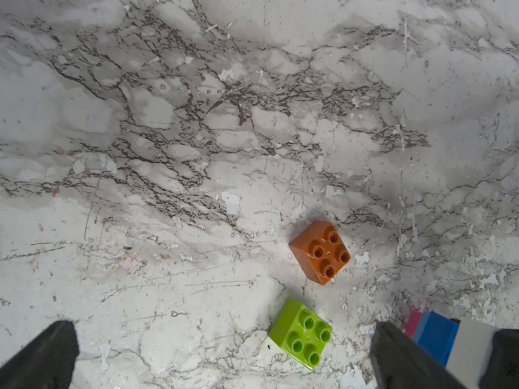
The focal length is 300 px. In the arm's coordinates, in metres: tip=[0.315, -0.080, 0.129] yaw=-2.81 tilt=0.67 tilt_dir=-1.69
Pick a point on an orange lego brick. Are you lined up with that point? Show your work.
Orange lego brick: at (318, 248)
Spot straight below the gripper: (162, 264)
Error right in the picture ≈ 0.108 m
Error up in the picture ≈ 0.008 m
Picture right, in the arm's axes = (cos(yaw), sin(yaw)) = (cos(-2.81), sin(-2.81)) = (-0.946, -0.326)
Picture up, in the arm's axes = (-sin(yaw), cos(yaw)) = (0.326, -0.946)
Move = error right × picture right + error up × picture up = 0.108 × (-0.946, -0.326) + 0.008 × (0.326, -0.946) = (-0.100, -0.043) m
Target = tip + move = (0.315, -0.080) + (-0.100, -0.043) = (0.215, -0.123) m
Length of the move = √((-0.100)² + (-0.043)²) = 0.109 m
Lined up (within 0.02 m)? 0.109 ≥ 0.02, so no
